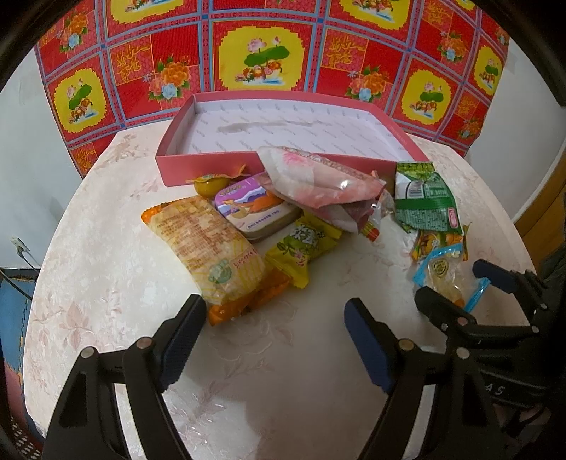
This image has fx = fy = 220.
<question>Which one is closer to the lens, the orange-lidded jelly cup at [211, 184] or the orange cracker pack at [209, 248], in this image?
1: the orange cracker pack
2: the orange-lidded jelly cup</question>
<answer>1</answer>
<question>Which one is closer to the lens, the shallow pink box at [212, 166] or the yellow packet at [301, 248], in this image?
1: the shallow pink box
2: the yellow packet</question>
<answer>2</answer>
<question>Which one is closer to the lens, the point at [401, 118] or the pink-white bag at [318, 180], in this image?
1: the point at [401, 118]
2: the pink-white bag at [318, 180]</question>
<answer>2</answer>
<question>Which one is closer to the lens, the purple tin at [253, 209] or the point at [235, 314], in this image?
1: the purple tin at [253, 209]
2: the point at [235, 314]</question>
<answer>2</answer>
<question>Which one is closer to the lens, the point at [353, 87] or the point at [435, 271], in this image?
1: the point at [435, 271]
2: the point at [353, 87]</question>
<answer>1</answer>
